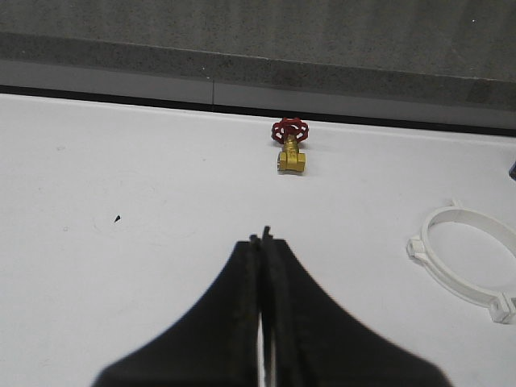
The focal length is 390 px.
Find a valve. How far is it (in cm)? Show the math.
Position in the image: (291, 131)
Edge pixels: (290, 118), (290, 169)
Size in pixels = 169 - 118 = 51 px
Actual size: about 7.1 cm
Depth = focal length * actual size / size in pixels = 390 * 7.1 / 51 = 54.3 cm
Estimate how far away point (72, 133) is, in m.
0.538
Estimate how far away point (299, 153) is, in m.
0.519
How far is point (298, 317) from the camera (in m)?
0.078
